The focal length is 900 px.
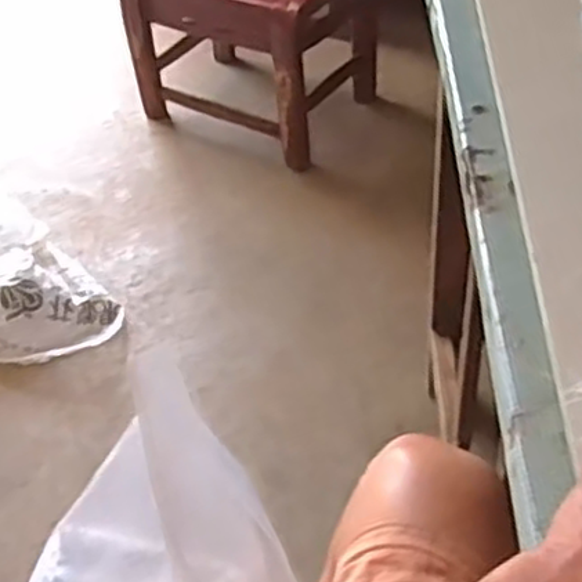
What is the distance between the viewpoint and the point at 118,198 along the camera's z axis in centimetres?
151.9

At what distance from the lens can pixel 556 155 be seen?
53.1 cm

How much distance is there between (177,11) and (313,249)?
1.600ft

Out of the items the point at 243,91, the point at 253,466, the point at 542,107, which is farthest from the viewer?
the point at 243,91

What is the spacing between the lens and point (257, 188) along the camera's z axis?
1485mm

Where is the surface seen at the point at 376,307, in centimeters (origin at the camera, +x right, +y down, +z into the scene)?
(11.6, 2.0, 125.0)

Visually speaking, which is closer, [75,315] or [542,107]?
[542,107]

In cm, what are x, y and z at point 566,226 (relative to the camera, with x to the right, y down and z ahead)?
(14.8, -3.6, 49.1)

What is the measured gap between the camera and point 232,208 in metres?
1.45

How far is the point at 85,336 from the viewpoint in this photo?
4.165 ft

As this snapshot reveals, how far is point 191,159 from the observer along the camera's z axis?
1.56 m

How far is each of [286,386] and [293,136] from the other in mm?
460

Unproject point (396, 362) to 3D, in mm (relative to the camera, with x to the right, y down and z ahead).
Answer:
(135, 90, 1194)

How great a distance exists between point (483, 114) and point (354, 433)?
63.9 cm

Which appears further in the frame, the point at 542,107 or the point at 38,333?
the point at 38,333

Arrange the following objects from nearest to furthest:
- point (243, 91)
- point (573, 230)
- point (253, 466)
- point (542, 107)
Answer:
point (573, 230)
point (542, 107)
point (253, 466)
point (243, 91)

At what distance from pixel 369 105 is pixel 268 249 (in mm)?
429

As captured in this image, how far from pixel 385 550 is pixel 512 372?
0.16 m

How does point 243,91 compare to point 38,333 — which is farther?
point 243,91

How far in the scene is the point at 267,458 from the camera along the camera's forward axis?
1.17 metres

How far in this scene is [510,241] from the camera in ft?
1.62

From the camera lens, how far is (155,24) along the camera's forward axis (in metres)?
1.54

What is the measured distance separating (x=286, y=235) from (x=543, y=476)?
1007mm
